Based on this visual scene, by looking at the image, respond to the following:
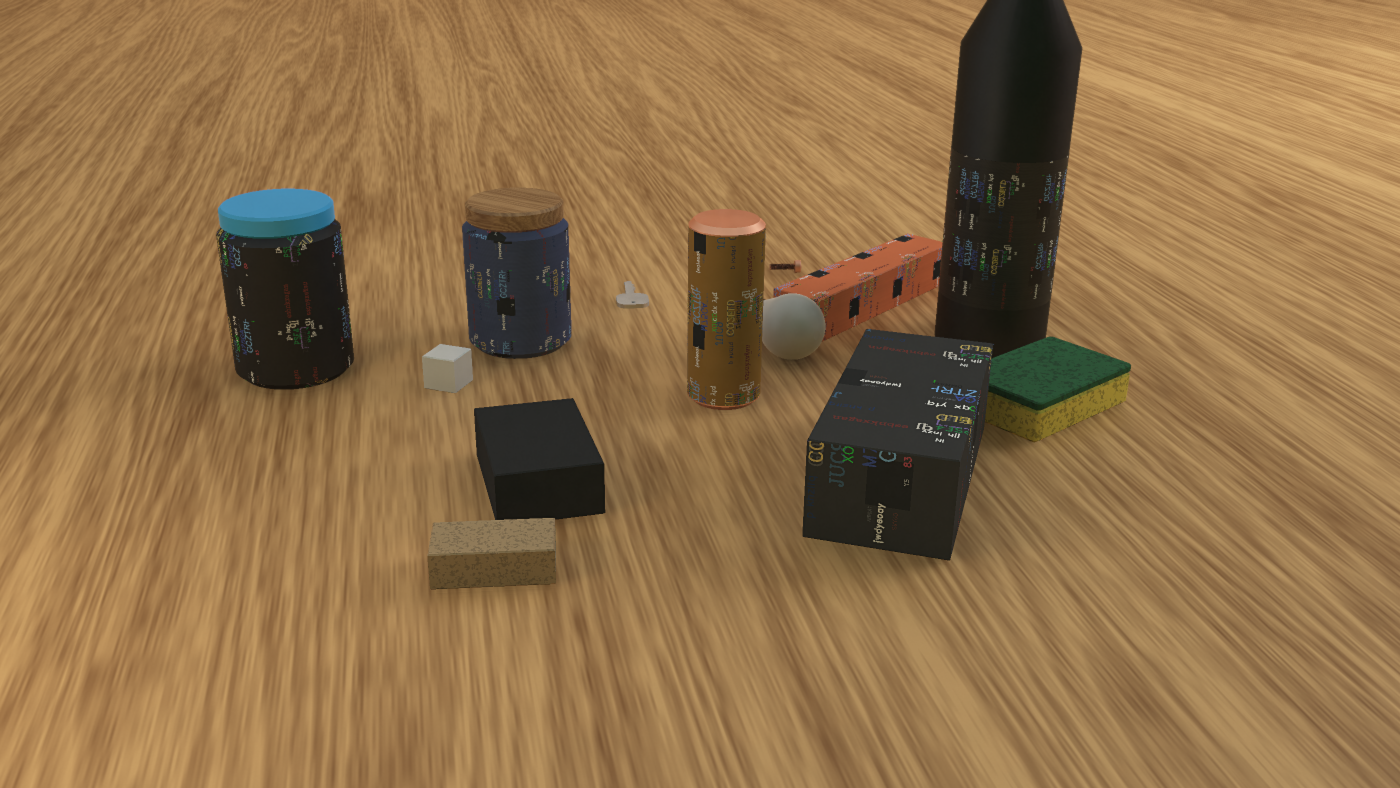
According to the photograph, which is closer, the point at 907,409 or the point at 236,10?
the point at 907,409

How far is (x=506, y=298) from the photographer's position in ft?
3.284

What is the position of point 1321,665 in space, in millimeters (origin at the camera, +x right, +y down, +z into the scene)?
(314, 137, 674)

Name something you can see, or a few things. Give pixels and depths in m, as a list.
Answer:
- box (898, 444): 0.753 m

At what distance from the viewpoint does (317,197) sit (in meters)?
0.964

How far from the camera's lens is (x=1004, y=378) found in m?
0.927

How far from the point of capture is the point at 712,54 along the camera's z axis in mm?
2252

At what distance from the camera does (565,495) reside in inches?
31.27

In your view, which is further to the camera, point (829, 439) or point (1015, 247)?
point (1015, 247)

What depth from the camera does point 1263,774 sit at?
1.960 ft

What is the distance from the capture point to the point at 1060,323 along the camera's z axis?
1.110m

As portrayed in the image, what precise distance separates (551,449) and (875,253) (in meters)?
0.451

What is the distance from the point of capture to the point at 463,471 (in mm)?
855

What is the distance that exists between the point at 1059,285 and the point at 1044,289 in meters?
0.179

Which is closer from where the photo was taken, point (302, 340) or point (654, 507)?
point (654, 507)

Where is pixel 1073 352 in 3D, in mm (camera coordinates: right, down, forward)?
(272, -30, 972)

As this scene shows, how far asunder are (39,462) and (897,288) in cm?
66.8

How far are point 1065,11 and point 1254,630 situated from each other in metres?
0.476
